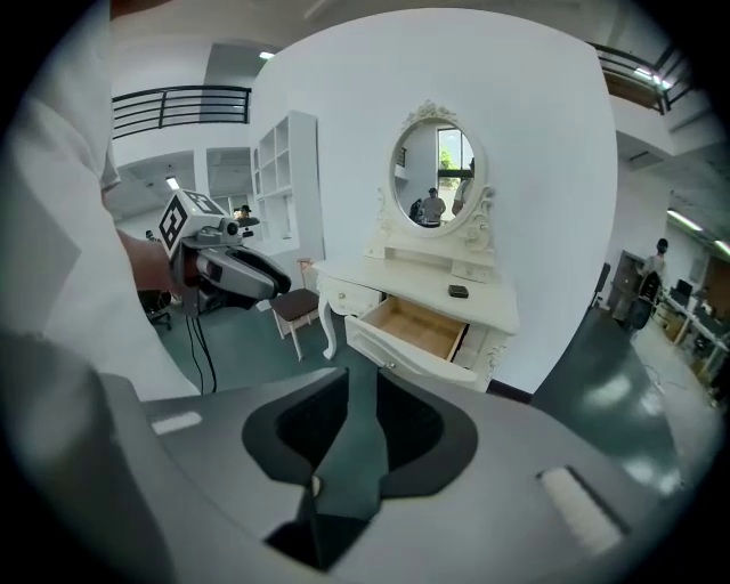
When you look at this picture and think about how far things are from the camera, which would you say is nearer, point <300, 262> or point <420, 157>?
Point <420, 157>.
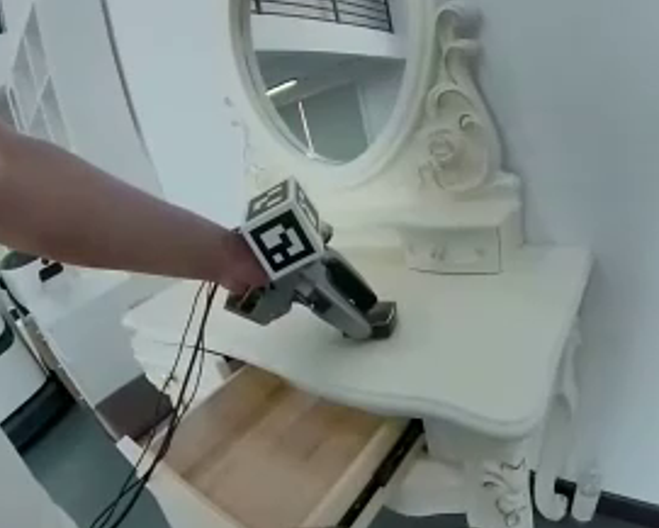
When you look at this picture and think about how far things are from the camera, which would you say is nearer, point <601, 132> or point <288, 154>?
Point <601, 132>.
